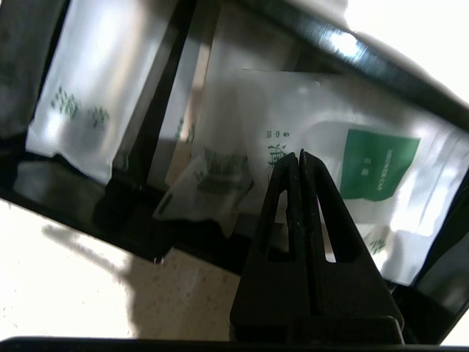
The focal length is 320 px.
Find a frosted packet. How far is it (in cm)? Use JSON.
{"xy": [208, 180], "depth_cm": 13.9}
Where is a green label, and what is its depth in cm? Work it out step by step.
Location: (379, 164)
Endpoints: (372, 200), (383, 134)
Apparent size = sqrt((383 - 372)^2 + (200 - 134)^2) = 67 px
Actual size: about 2.9 cm
Distance from the camera = focal length * actual size / apparent size = 320 * 2.9 / 67 = 13.9 cm
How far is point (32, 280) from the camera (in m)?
0.184
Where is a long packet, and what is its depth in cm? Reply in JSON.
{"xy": [86, 88], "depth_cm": 12.7}
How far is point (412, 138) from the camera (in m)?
0.134
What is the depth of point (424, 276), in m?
0.158
